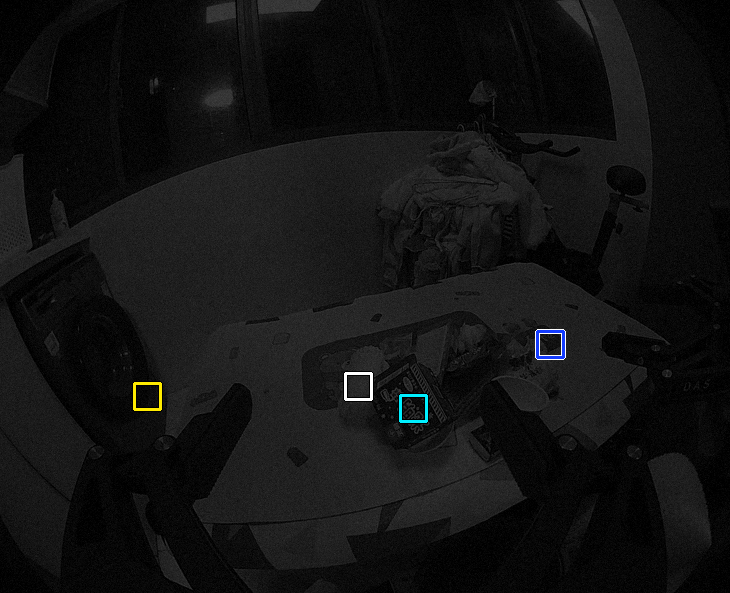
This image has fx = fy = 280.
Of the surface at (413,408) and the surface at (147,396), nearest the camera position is the surface at (413,408).
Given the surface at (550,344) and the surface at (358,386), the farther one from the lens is the surface at (550,344).
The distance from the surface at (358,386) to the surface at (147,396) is 102.5 cm.
